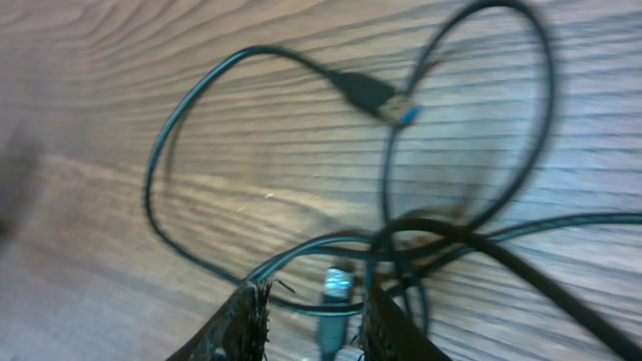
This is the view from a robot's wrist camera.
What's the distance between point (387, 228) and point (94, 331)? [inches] 8.6 inches
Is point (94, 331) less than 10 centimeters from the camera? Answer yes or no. no
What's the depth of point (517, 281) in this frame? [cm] 13.4 centimeters
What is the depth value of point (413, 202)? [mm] 152 millimeters
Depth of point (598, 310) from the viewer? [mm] 123 millimeters
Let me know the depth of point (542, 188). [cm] 13.3 centimeters
